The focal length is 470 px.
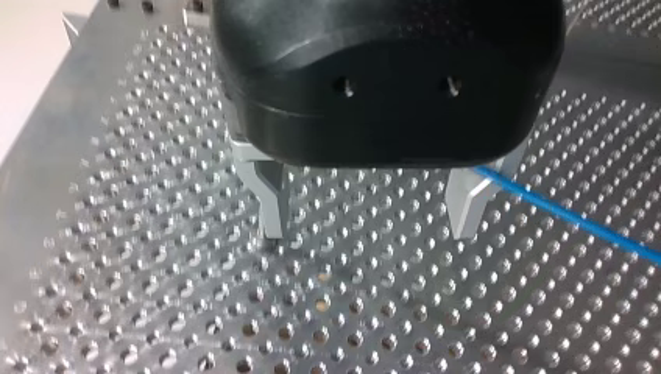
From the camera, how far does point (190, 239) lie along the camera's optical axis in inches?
11.58

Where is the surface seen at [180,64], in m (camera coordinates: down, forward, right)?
(-0.110, 0.380, -0.125)

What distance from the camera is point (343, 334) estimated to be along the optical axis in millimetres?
275

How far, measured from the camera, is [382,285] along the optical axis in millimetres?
297

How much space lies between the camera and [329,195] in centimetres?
33.1

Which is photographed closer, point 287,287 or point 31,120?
point 287,287

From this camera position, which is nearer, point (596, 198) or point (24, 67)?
point (596, 198)

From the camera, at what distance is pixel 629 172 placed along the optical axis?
39.0 centimetres

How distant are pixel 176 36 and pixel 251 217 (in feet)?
0.63

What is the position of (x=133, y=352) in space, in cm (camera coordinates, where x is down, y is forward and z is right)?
(8.0, 25.2, -10.7)

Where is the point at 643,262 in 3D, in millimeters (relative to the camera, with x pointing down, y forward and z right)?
(43, 339, 219)

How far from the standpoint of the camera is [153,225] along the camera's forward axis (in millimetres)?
296

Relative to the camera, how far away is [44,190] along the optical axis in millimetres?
298

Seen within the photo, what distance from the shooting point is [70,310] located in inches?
10.22

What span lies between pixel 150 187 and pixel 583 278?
296mm

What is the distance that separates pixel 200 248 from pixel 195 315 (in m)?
0.04

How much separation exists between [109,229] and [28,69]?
9.08 inches

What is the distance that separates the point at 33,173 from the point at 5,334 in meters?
0.11

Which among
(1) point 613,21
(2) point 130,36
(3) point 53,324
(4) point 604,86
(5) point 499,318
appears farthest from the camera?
(1) point 613,21

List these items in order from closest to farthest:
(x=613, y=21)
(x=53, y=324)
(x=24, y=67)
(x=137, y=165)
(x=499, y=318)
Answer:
(x=53, y=324)
(x=499, y=318)
(x=137, y=165)
(x=24, y=67)
(x=613, y=21)

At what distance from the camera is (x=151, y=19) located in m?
0.41

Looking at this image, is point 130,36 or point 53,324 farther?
point 130,36

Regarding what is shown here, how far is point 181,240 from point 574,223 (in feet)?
0.90
